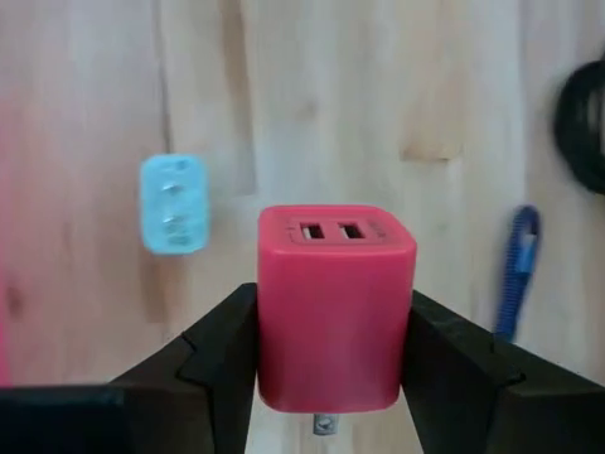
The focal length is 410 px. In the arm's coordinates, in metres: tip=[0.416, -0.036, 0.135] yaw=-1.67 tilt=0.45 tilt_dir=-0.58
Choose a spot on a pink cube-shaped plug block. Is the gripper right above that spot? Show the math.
Pink cube-shaped plug block: at (335, 303)
Where the gripper would land: (325, 302)
Error right in the picture ≈ -0.006 m (measured parallel to the ground, though from here the point appears right of the landing spot)
Error up in the picture ≈ 0.003 m
Picture right, in the arm's axes = (cos(yaw), sin(yaw)) = (cos(-1.67), sin(-1.67)) = (-0.099, -0.995)
Picture up, in the arm's axes = (-sin(yaw), cos(yaw)) = (0.995, -0.099)
Move = error right · picture right + error up · picture up = -0.006 · (-0.099, -0.995) + 0.003 · (0.995, -0.099) = (0.004, 0.006) m
New position = tip + move = (0.416, -0.036) + (0.004, 0.006) = (0.420, -0.030) m
Distance to move = √(0.004² + 0.006²) = 0.007 m
Lined up (within 0.02 m)? 0.007 < 0.02, so yes
